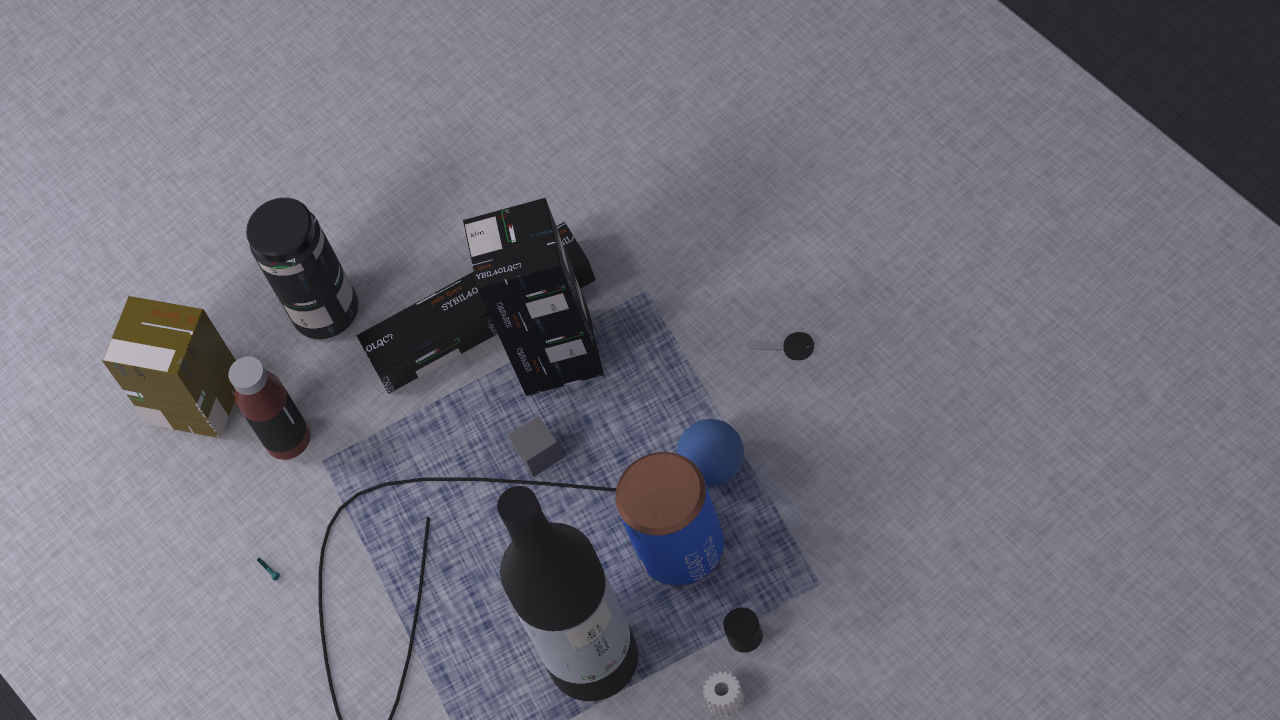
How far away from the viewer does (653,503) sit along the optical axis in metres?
2.247

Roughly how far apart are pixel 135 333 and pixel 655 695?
0.544 metres

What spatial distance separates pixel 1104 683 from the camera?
222.7 cm

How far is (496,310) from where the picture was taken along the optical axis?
2.308 meters

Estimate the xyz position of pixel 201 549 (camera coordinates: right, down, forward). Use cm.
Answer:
(-38.0, 16.4, 242.5)

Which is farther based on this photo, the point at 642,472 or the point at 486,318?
the point at 486,318

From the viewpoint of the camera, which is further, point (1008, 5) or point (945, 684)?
point (1008, 5)

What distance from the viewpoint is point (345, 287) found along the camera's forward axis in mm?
2468

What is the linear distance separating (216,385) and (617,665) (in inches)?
17.99

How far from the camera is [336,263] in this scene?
2443 mm

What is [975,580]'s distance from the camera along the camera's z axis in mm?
2287

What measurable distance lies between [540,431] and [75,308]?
48.1 centimetres

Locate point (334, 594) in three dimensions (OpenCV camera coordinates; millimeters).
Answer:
(-260, 199, 2382)

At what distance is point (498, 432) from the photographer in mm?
2428

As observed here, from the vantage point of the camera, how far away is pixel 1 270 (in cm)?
260.0

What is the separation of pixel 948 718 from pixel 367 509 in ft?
1.761

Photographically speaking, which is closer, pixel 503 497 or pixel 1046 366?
pixel 503 497
